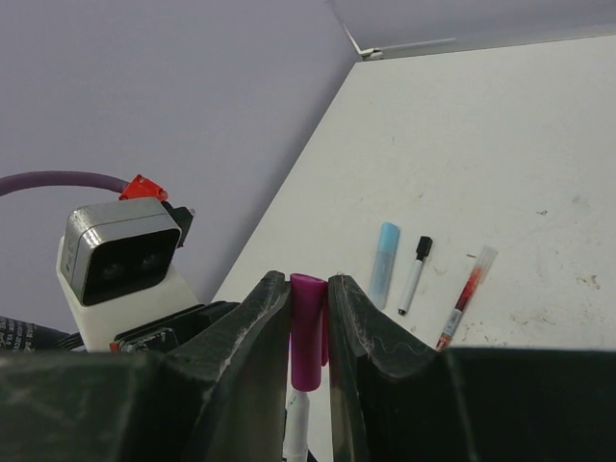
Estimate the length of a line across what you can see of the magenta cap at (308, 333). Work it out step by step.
Actual size ≈ 3.8 cm
Endpoints: (308, 276), (308, 391)
Size in pixels = 391 − 276 = 115 px
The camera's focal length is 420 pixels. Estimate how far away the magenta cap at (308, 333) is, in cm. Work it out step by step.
Depth = focal length × actual size ÷ size in pixels = 420 × 3.8 ÷ 115 = 13.9 cm
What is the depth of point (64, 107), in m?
0.534
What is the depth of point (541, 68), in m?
0.583
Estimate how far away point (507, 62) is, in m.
0.626
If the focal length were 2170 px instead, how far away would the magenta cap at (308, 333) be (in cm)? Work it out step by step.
Depth = focal length × actual size ÷ size in pixels = 2170 × 3.8 ÷ 115 = 71.7 cm
